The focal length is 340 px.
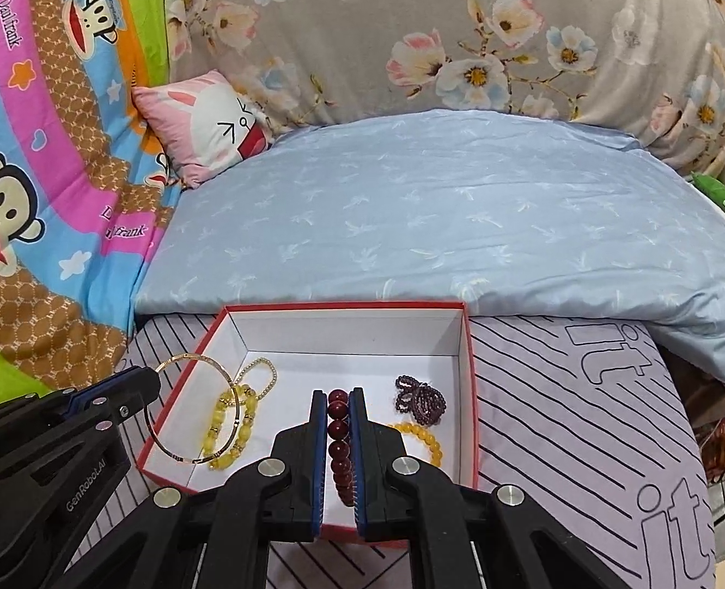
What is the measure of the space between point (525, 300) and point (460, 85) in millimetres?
825

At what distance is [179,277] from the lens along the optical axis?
0.43 metres

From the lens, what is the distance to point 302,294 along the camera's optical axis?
14.10 inches

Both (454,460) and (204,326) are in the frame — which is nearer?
(454,460)

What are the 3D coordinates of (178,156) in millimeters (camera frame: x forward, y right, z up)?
(739, -471, 372)

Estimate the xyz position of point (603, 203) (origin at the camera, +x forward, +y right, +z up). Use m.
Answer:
(0.463, 0.420, 0.165)

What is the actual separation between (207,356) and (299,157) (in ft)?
2.14

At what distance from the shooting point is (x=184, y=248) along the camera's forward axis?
498 mm

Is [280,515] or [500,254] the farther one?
[500,254]

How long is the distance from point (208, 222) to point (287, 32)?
26.50 inches

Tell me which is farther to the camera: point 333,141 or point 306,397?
point 333,141

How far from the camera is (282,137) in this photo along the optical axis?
98.4 cm

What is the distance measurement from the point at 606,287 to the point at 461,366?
0.667 feet

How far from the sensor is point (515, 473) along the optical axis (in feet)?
0.68

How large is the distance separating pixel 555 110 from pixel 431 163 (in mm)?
584

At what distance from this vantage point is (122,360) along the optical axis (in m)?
0.36

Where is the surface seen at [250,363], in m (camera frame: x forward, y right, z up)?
(0.328, -0.114, -0.070)

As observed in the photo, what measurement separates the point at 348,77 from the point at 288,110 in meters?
0.23

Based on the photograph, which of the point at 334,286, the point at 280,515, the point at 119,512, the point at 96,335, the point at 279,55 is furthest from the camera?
the point at 279,55

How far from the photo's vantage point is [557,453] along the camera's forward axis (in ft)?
0.69

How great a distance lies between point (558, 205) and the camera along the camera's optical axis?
46.0 cm

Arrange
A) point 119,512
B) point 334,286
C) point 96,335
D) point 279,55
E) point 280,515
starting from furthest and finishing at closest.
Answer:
point 279,55
point 96,335
point 334,286
point 119,512
point 280,515

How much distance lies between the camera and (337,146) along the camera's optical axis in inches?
32.43
